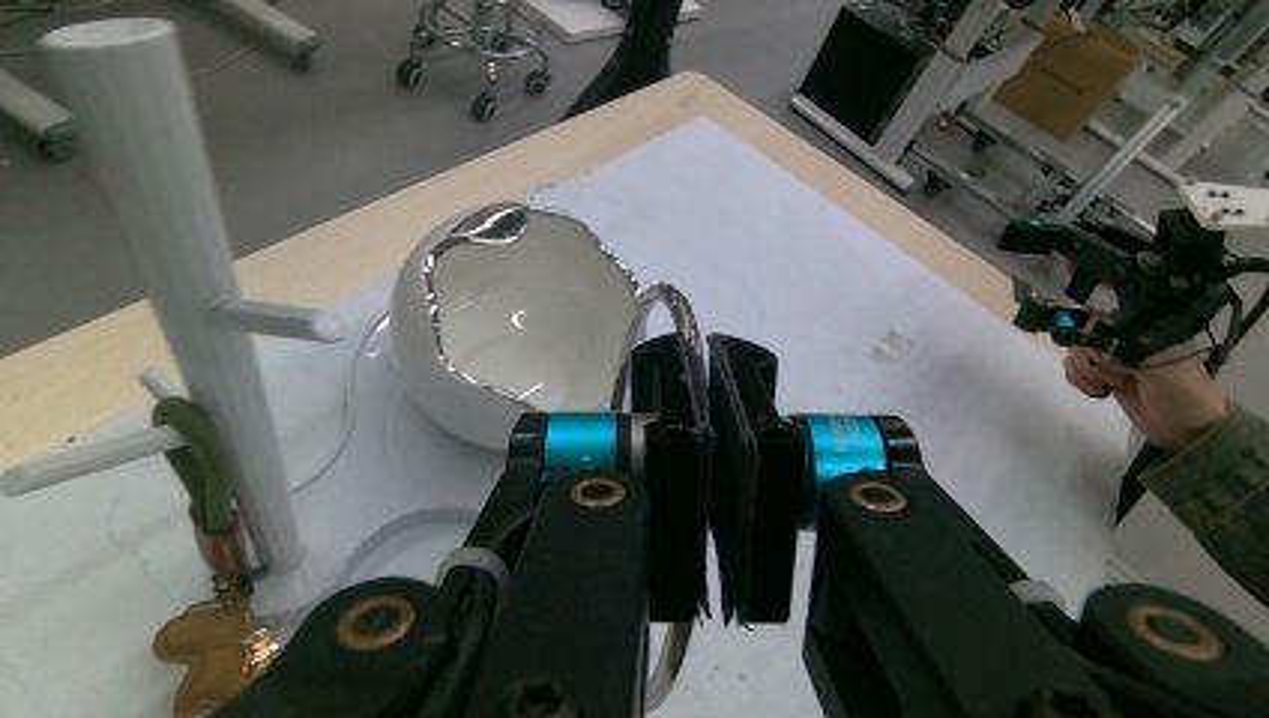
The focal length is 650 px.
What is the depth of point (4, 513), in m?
0.29
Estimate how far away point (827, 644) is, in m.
0.08
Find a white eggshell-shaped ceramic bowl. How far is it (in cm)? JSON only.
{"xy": [513, 324], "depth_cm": 38.8}
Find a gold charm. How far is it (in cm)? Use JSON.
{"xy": [208, 638], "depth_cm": 26.6}
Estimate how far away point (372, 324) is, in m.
0.40
